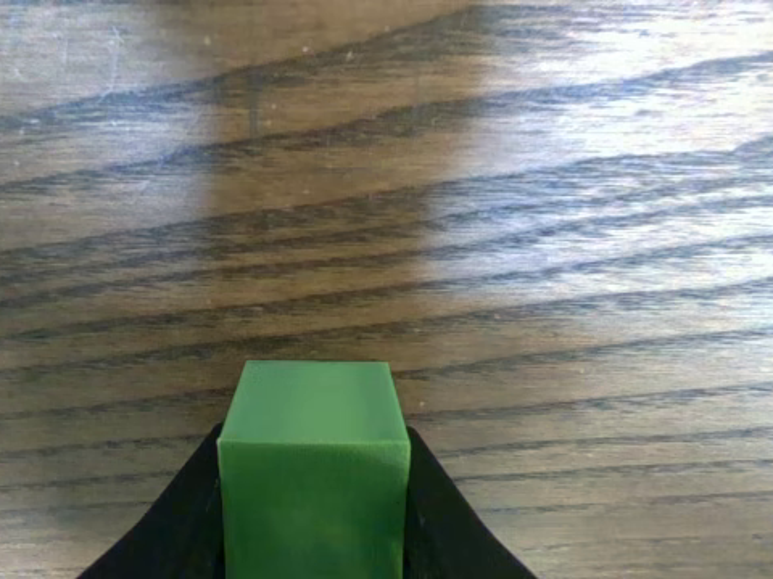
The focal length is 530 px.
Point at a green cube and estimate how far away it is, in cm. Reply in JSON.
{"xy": [311, 443], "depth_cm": 7.2}
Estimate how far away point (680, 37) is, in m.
0.080
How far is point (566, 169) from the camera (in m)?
0.085
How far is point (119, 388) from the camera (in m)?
0.098
